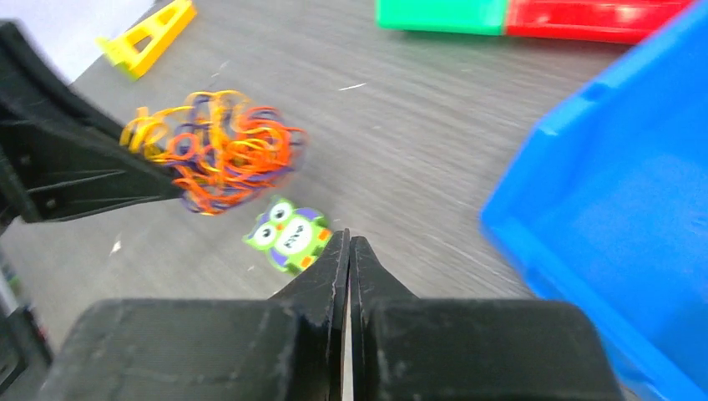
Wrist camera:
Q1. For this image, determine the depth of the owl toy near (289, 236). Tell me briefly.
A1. About 29 centimetres.

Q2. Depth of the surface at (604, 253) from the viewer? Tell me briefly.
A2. It's about 24 centimetres away.

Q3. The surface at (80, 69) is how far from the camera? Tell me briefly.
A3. Somewhere near 56 centimetres.

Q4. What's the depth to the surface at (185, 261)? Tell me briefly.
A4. The camera is 34 centimetres from the surface at (185, 261).

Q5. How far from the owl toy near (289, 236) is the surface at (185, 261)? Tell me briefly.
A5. ~12 centimetres

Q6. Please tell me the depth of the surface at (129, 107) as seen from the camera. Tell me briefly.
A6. Somewhere near 47 centimetres.

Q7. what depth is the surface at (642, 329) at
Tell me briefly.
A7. 21 centimetres or so.

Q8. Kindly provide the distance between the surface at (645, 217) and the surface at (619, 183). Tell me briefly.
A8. My estimate is 3 centimetres.

